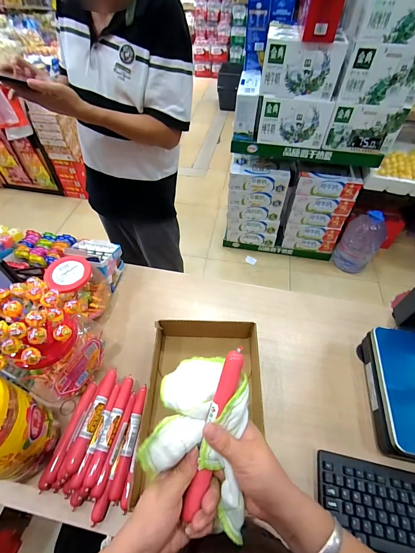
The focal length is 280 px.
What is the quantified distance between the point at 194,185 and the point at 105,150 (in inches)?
69.98

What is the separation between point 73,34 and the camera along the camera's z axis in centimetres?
77.4

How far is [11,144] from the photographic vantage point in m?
2.226

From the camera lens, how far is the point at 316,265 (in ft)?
6.833

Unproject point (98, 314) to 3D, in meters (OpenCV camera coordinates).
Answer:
(-0.279, 0.099, 0.713)

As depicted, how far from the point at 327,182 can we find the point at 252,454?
1.625m

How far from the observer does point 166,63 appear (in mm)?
741

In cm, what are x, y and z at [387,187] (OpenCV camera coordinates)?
(99.9, -49.5, 154.2)

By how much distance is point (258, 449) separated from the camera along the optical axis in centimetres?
30.8

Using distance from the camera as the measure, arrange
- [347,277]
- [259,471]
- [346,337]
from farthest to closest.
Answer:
[347,277], [346,337], [259,471]

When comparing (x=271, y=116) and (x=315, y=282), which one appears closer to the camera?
(x=271, y=116)

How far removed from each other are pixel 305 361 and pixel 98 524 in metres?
0.528

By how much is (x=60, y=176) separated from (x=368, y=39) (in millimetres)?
2271

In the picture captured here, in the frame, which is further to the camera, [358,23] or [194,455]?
[358,23]

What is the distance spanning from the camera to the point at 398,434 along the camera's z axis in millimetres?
520

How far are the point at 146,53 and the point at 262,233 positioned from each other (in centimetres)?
137.5

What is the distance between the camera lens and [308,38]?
1.149m

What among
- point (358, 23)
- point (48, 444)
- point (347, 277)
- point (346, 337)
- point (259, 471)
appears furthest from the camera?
point (347, 277)

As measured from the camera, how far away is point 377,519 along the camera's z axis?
0.496 metres

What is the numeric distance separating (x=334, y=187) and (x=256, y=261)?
69.1 centimetres

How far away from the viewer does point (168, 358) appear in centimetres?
67.2

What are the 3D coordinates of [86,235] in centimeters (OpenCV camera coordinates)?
(-86.0, -29.3, 197.9)

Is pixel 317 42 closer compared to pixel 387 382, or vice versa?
pixel 387 382
